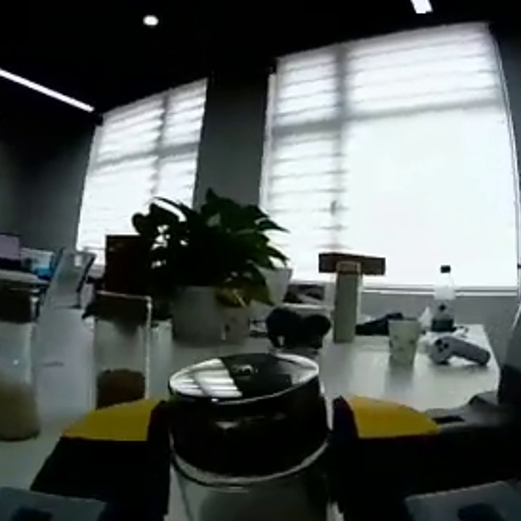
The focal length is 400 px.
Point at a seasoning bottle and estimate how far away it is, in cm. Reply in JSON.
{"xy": [6, 304], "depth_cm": 24.6}
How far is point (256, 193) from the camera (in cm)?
282.5
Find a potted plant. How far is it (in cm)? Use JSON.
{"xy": [210, 250], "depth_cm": 94.4}
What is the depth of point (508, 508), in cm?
4.3
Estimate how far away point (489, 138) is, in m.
2.046
